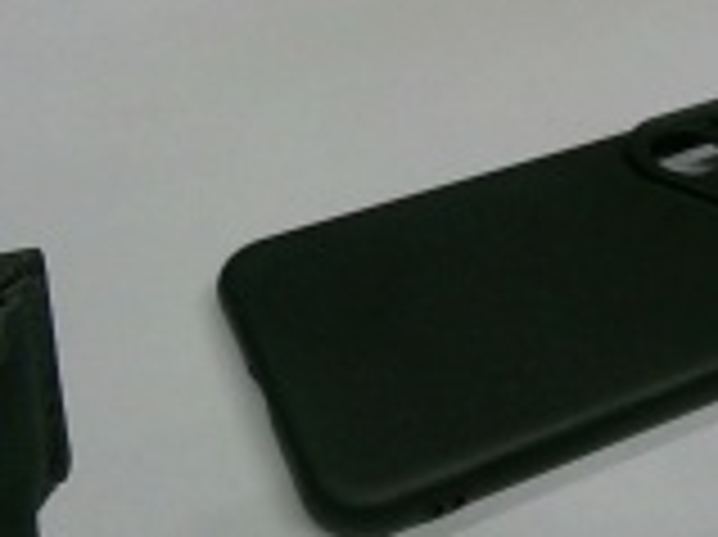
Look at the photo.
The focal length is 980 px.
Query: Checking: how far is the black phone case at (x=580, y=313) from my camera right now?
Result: Roughly 19.6 centimeters from the viewpoint.
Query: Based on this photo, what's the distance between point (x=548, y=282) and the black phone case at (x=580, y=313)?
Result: They're about 1.1 centimeters apart.
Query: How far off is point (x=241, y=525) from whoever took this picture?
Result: Estimated at 17.7 centimeters.
